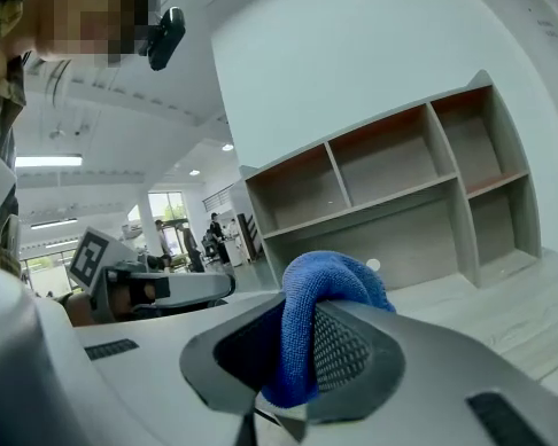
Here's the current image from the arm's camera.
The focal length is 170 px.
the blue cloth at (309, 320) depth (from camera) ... 9cm
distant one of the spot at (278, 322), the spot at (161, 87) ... the spot at (161, 87)
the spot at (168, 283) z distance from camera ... 15cm
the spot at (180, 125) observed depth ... 208cm
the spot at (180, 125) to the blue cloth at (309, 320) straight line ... 282cm
